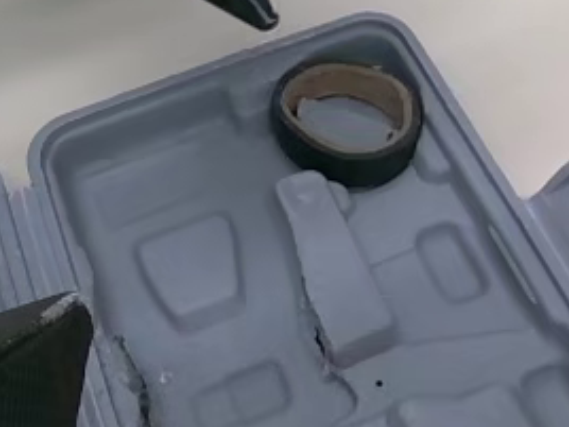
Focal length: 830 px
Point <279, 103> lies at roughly 245 millimeters from the camera.
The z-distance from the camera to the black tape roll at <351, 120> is 248 millimeters.
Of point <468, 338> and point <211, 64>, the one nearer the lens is point <468, 338>.
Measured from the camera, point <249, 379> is 217 millimeters away.
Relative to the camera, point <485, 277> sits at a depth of 224 millimeters.
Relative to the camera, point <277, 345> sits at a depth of 221 millimeters.
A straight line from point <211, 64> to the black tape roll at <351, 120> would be 44 millimeters long.
